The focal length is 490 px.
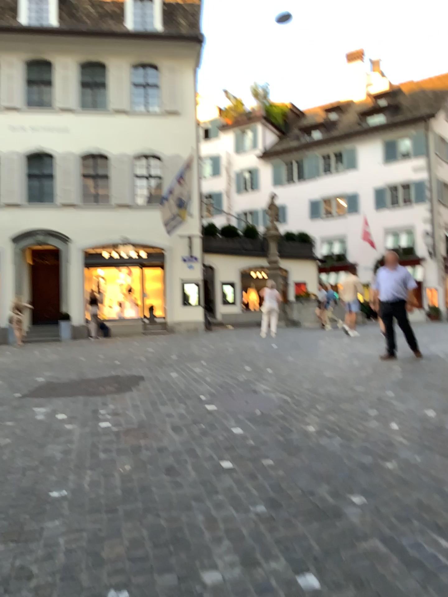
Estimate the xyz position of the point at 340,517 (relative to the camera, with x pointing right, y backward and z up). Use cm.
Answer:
(69, -287, -132)

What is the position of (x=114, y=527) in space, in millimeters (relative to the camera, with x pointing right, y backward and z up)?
(-608, -2740, -1316)

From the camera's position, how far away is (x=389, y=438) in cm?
424

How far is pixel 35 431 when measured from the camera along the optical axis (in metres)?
4.62

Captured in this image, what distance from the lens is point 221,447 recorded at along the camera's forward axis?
4.08m

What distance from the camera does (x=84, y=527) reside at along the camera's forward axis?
2.74 metres

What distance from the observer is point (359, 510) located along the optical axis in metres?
2.96

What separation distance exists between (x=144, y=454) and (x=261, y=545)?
5.26 ft

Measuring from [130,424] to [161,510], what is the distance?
1907mm

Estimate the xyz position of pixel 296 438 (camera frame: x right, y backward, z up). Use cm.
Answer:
(64, -430, -129)

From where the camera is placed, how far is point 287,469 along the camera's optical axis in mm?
3619

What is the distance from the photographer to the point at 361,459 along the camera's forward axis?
12.4 feet

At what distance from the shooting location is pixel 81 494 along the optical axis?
3.18 metres

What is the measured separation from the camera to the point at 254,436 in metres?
4.38
